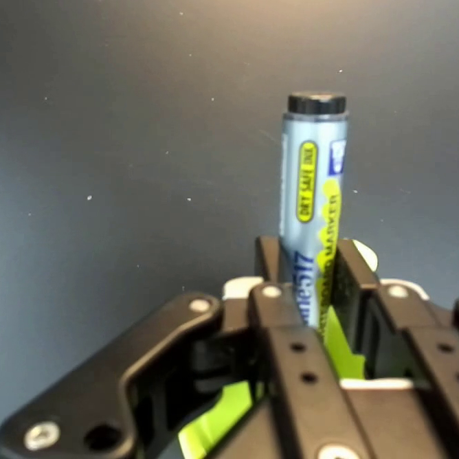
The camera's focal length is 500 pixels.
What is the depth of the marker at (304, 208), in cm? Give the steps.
Actual span ≈ 1.9 cm
Endpoints: (280, 207), (340, 211)
Apparent span = √((340 − 280)² + (211 − 207)²) = 60 px
Depth = focal length × actual span / apparent span = 500 × 1.9 / 60 = 15.8 cm
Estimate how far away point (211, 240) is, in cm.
29.5
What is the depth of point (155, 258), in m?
0.29
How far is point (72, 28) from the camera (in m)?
0.34
